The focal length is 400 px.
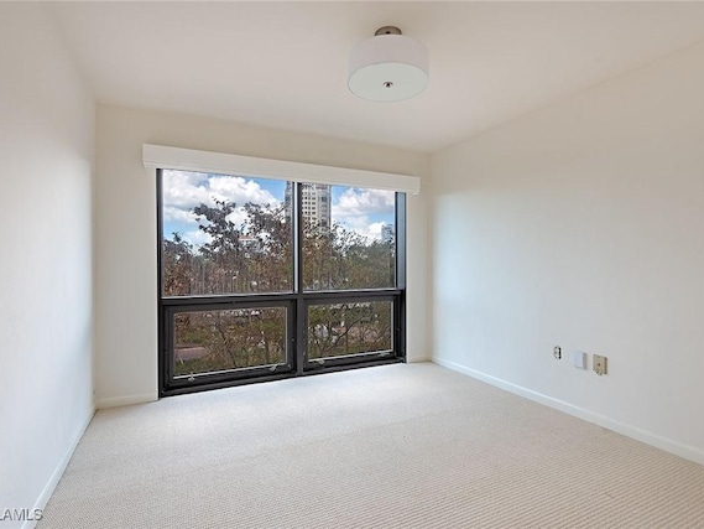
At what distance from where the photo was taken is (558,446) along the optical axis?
2394 millimetres

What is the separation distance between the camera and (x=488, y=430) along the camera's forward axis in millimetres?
2623

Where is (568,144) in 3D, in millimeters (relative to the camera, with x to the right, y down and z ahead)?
(1573, -871, 2917)

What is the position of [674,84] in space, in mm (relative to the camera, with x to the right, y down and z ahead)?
(1862, -1034, 2315)

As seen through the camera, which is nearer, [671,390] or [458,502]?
[458,502]

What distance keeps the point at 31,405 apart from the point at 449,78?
9.42 feet

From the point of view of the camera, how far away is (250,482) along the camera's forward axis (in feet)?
6.62

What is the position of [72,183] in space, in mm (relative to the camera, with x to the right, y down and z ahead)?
(-1635, -470, 2354)

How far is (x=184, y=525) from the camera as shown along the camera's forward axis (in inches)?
66.3

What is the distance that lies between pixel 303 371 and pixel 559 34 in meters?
3.24

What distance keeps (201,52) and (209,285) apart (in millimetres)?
1865

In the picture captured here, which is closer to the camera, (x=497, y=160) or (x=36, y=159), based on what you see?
(x=36, y=159)

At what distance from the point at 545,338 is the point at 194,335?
9.42ft

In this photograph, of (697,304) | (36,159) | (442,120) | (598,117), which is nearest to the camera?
(36,159)

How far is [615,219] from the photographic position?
2616mm

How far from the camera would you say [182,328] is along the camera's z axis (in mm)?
3416

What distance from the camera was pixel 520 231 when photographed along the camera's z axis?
3.32m

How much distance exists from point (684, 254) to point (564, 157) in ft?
3.42

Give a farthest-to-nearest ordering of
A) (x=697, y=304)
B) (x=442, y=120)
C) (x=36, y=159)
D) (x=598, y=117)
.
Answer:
(x=442, y=120), (x=598, y=117), (x=697, y=304), (x=36, y=159)

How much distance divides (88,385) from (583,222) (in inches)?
142

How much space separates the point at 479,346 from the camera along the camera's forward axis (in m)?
3.74

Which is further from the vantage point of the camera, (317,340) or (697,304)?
(317,340)

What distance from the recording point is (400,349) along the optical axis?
4382mm
